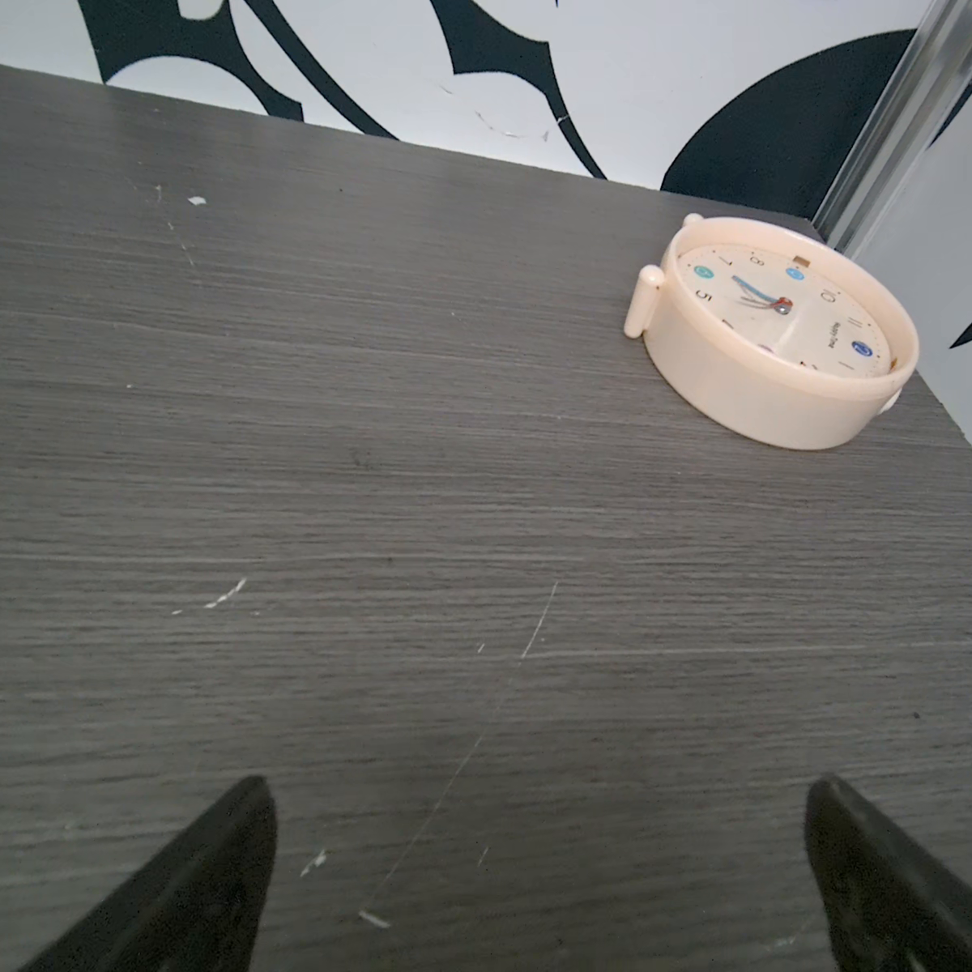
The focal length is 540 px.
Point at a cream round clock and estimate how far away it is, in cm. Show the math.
Location: (818, 321)
Opposite edges: (659, 264), (890, 407)
Size in the image = √((890 - 659)² + (407 - 264)²) = 272 px
Actual size ≈ 11.1 cm
Depth = focal length × actual size / size in the image = 540 × 11.1 / 272 = 22.0 cm
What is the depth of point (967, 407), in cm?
34.9
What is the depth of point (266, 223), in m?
0.269
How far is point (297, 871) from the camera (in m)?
0.122
